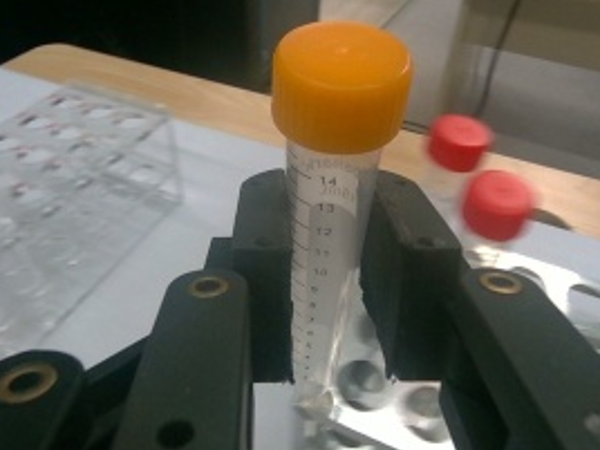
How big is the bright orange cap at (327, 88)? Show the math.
Physical size: about 1.9 cm
Opposite edges: (274, 88), (408, 88)
Size in pixels = 408 - 274 = 134 px
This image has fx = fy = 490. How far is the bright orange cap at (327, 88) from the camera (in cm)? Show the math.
Depth = focal length * physical size / size in pixels = 490 * 1.9 / 134 = 6.9 cm
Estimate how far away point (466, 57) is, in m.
1.486
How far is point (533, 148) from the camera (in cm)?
158.6
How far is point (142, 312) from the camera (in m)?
0.268
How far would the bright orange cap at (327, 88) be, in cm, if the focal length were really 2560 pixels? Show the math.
Depth = focal length * physical size / size in pixels = 2560 * 1.9 / 134 = 36.3 cm
